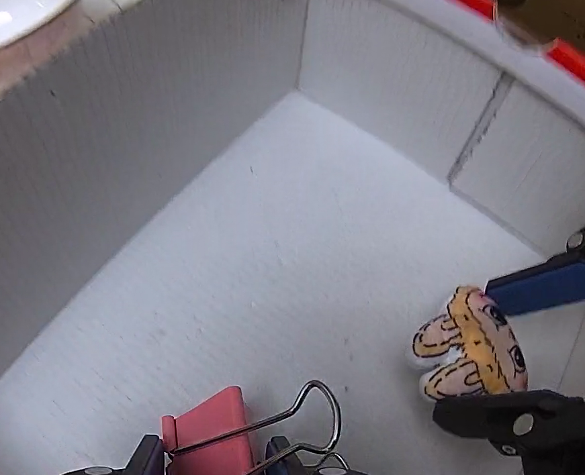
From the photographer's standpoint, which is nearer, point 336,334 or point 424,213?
point 336,334

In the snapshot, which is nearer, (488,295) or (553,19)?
(488,295)

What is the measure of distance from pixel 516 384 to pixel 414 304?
0.064 m

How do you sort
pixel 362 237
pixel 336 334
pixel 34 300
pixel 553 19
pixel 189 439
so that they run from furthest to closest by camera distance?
pixel 553 19 → pixel 362 237 → pixel 336 334 → pixel 34 300 → pixel 189 439

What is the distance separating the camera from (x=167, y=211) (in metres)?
0.229

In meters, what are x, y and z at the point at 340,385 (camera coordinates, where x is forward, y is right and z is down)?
(0.197, 0.020, 0.059)

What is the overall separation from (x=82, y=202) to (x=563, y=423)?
0.172 metres

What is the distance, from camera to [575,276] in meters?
0.160

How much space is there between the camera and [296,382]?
19.5cm

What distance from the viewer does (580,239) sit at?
162 millimetres

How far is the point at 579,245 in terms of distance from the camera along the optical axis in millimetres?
161

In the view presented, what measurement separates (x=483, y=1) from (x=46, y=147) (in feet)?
0.565

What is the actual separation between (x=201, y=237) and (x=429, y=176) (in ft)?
0.413

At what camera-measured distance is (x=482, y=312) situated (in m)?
0.181

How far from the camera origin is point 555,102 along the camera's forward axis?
186mm

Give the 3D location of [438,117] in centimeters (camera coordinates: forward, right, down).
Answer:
(23.6, 7.2, -6.0)

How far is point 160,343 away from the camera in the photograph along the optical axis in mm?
196

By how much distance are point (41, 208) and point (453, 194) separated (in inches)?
7.84

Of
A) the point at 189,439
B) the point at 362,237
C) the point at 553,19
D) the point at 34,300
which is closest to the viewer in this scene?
the point at 189,439

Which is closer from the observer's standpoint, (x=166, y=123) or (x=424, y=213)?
(x=166, y=123)

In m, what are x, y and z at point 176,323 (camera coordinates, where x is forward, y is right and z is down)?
(0.202, -0.048, 0.035)

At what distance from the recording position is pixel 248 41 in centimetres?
21.1

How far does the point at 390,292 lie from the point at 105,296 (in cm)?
12.5
